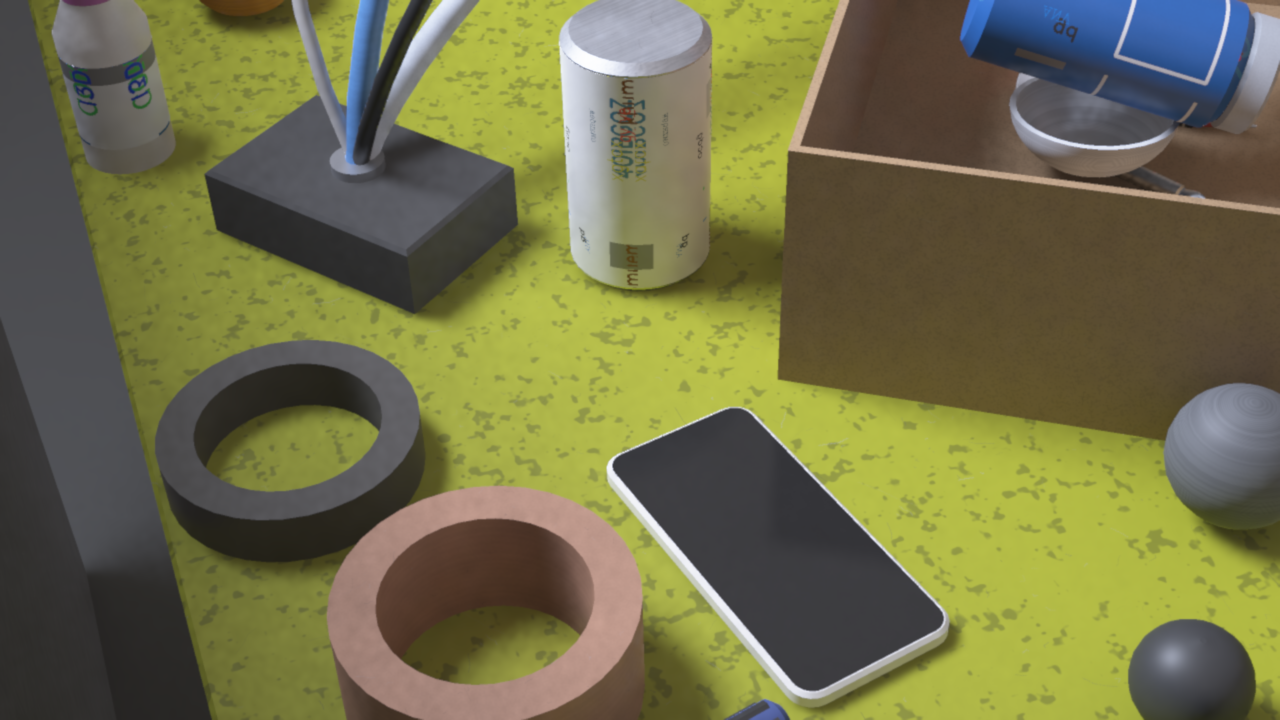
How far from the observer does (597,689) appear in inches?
22.66

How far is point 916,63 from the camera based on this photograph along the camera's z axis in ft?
3.102

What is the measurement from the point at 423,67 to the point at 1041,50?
28.7 centimetres

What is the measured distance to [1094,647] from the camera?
25.26 inches

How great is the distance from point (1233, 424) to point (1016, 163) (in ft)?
0.834

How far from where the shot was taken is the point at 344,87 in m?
0.943

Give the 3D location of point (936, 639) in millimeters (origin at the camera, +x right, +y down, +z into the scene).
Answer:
(109, 103, 638)

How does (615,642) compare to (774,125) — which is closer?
(615,642)

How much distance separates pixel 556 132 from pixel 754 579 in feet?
1.086

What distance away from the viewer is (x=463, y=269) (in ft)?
2.671

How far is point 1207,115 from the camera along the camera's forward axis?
31.45 inches

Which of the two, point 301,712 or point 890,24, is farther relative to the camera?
point 890,24

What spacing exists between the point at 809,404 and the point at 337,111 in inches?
10.22

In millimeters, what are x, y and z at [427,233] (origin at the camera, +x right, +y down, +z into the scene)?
(-96, -57, 780)

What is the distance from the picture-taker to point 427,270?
0.788 metres

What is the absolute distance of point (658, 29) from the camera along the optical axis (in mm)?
745

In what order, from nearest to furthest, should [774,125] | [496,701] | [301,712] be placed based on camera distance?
[496,701], [301,712], [774,125]
